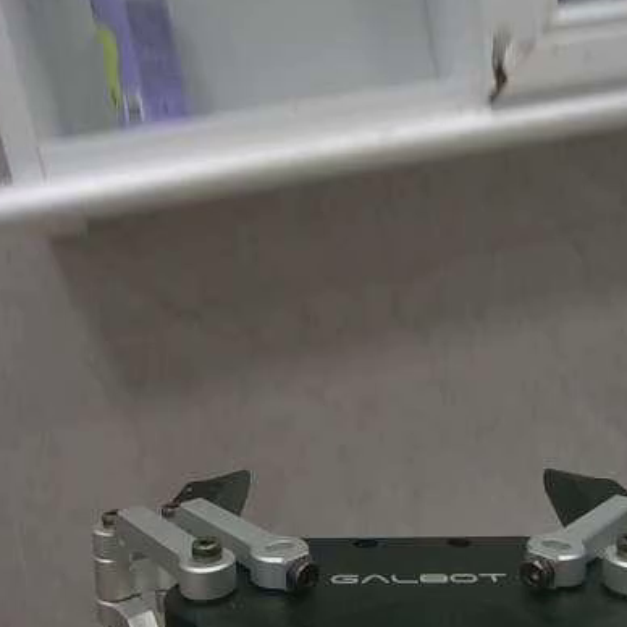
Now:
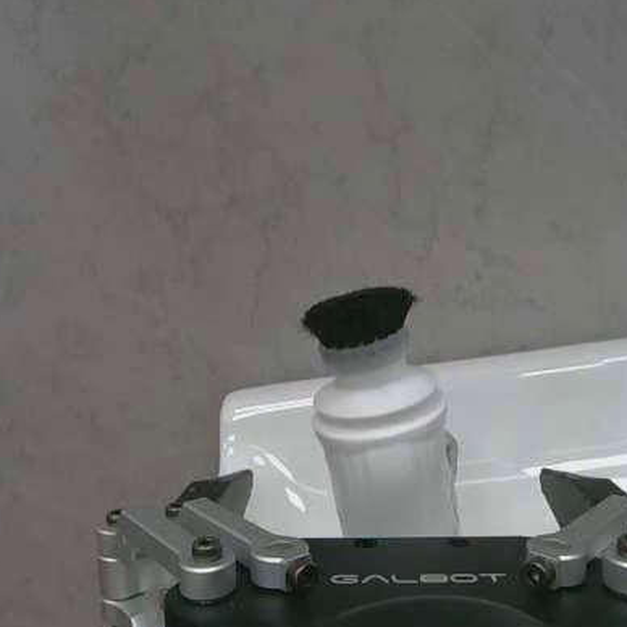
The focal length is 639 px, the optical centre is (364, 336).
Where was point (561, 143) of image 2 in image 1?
[458, 492]
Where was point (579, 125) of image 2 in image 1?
[466, 482]
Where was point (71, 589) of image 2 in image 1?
out of view
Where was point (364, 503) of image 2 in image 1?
out of view
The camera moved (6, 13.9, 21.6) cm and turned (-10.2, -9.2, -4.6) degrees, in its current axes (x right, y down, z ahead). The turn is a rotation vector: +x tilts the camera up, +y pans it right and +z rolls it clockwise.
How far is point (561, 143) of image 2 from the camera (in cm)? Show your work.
In image 1: (458, 492)
Lens distortion: small
With the camera's turn undone = (458, 492) rotated by (10.2, 9.2, 4.6) degrees = (554, 390)
Parallax in y = 390 - 143 = 247 px
Pixels from centre = 390 - 336 = 54 px
Depth = (focal length * move down - pixels from centre * move ahead) / parallax = (639 * 13.9 - 54 * 21.6) / 247 = (8882.1 - 1166.4) / 247 = 7715.7 / 247 = 31.2 cm
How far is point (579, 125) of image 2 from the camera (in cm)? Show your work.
In image 1: (466, 482)
Lens distortion: small
With the camera's turn undone = (466, 482) rotated by (10.2, 9.2, 4.6) degrees = (563, 381)
Parallax in y = 381 - 125 = 256 px
Pixels from centre = 381 - 336 = 45 px
Depth = (focal length * move down - pixels from centre * move ahead) / parallax = (639 * 13.9 - 45 * 21.6) / 256 = (8882.1 - 972) / 256 = 7910.1 / 256 = 30.9 cm
